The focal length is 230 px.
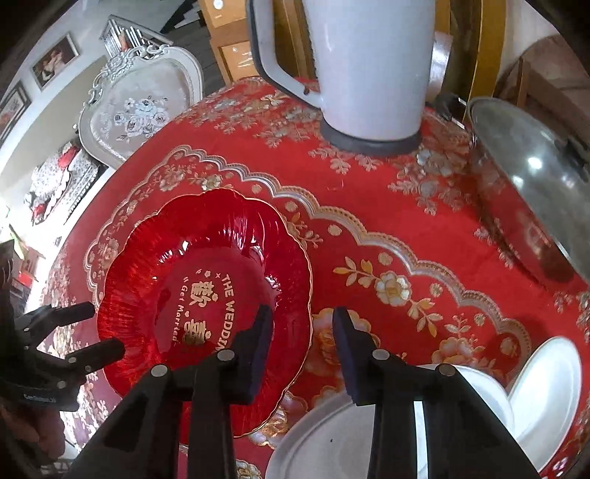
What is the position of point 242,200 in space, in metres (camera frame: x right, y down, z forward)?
(-0.047, -0.042, 0.176)

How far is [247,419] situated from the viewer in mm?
102

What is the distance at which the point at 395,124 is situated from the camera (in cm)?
20.7

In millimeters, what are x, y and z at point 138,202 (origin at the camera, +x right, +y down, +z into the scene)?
(-252, -78, 281)

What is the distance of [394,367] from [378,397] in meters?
0.01

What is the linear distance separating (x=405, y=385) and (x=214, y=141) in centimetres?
37.7

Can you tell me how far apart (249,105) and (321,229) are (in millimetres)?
320

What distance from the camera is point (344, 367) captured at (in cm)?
8.6

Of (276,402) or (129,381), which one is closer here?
(276,402)

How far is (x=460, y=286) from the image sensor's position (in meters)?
0.16

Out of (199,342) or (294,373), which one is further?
(199,342)

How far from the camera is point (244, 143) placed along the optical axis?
29.1cm

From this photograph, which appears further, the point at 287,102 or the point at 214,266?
the point at 287,102

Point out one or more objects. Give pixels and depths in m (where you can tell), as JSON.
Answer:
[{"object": "white electric kettle", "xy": [369, 74], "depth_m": 0.160}, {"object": "scalloped red glass plate", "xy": [207, 280]}, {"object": "ornate white chair", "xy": [140, 111], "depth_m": 0.506}, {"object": "glass lid", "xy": [531, 192]}]

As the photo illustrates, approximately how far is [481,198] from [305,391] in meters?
0.25

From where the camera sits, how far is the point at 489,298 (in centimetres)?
14.7

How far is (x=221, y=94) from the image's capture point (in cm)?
42.8

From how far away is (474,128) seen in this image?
0.14 meters
